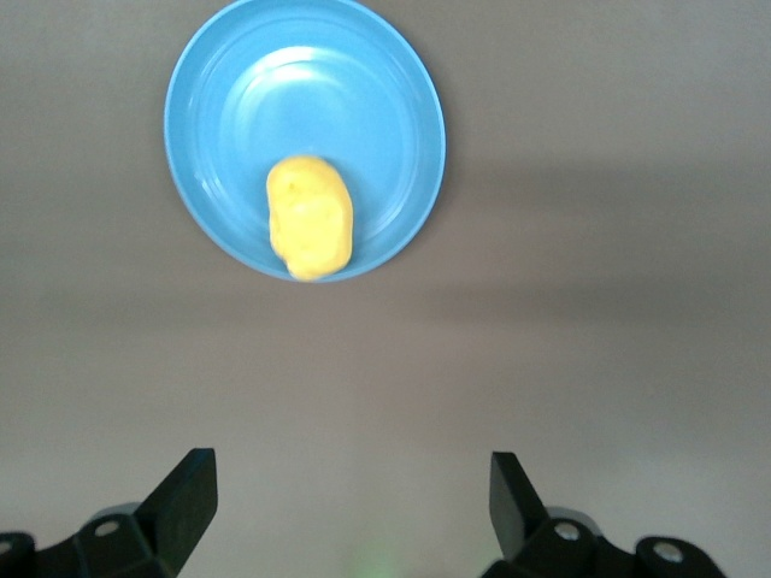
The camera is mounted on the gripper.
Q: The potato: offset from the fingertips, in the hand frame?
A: 4.1 cm to the left; 9.1 cm up; 16.6 cm forward
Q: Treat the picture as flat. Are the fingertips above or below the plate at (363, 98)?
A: below
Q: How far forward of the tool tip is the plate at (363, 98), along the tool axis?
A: 19.2 cm
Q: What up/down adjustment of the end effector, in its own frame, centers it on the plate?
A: 17.7 cm up
